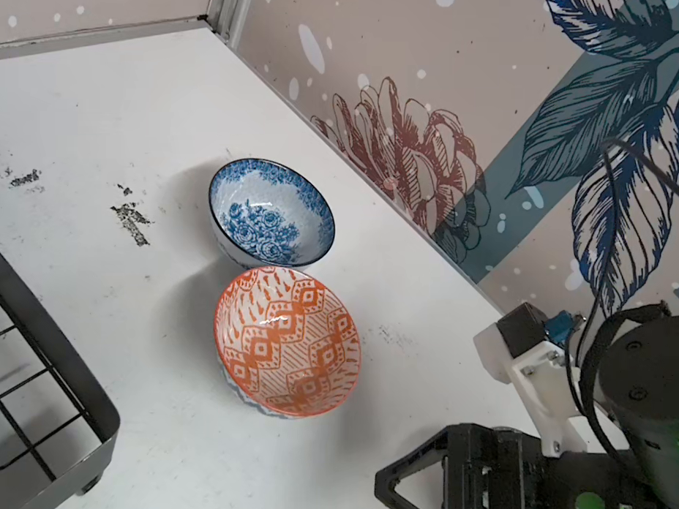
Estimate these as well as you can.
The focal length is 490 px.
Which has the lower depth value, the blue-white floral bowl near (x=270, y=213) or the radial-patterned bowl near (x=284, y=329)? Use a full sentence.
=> Of the two, the blue-white floral bowl near (x=270, y=213) and the radial-patterned bowl near (x=284, y=329), the one nearest the camera is the radial-patterned bowl.
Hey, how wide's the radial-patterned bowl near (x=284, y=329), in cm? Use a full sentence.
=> A gripper closing on the radial-patterned bowl near (x=284, y=329) needs an opening of about 11.0 centimetres.
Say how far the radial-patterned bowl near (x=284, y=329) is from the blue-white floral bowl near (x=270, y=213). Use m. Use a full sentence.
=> Between the radial-patterned bowl near (x=284, y=329) and the blue-white floral bowl near (x=270, y=213), the distance is 0.127 metres.
